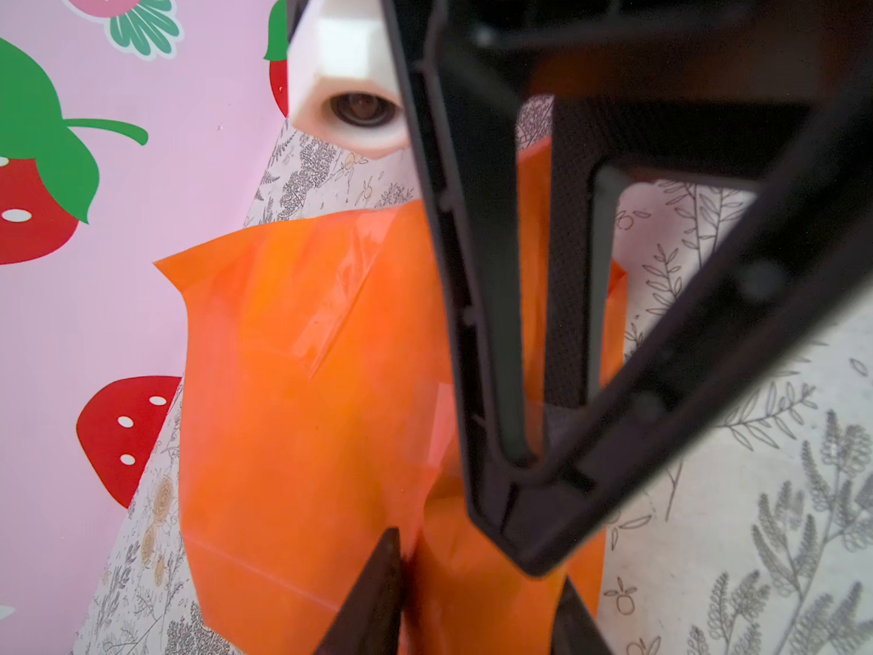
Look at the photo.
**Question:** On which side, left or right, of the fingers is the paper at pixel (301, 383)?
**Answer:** left

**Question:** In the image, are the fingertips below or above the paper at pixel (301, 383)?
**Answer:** below

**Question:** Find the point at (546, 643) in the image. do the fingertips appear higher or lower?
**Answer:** higher

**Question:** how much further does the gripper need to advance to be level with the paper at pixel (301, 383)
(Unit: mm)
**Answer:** 39

